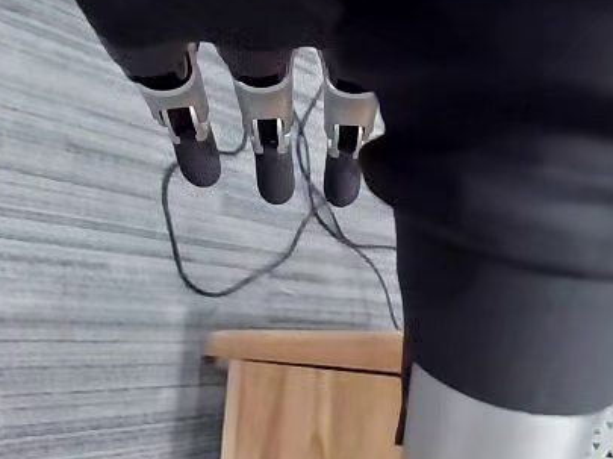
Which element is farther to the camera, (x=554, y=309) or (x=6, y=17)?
(x=6, y=17)

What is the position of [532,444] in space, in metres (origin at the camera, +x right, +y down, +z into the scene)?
(0.031, 0.029, 0.058)

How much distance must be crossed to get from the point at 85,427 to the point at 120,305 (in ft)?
0.469

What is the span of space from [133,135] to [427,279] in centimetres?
62.8

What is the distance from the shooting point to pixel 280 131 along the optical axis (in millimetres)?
188

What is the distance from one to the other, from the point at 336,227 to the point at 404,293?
0.731 metres

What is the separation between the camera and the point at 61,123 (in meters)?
0.586

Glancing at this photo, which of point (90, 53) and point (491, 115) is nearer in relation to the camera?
point (491, 115)

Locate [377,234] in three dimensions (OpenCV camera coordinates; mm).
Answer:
(134, 9, 853)

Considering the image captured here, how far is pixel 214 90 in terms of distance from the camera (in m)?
0.706

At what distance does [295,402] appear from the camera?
1.735 feet

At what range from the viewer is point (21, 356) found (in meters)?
0.528

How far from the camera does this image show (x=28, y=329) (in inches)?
21.06

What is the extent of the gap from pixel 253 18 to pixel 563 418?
8.0cm

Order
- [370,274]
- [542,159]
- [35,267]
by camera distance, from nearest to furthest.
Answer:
1. [542,159]
2. [35,267]
3. [370,274]

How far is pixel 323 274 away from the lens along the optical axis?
76.9cm

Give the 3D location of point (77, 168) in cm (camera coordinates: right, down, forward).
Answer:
(-26.7, -6.9, 58.8)

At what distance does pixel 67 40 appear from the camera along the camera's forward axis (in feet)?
1.989

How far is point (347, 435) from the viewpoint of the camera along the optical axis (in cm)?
45.0

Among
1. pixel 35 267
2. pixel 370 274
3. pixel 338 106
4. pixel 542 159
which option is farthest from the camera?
pixel 370 274

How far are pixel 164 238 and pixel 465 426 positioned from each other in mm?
606

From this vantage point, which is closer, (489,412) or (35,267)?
(489,412)
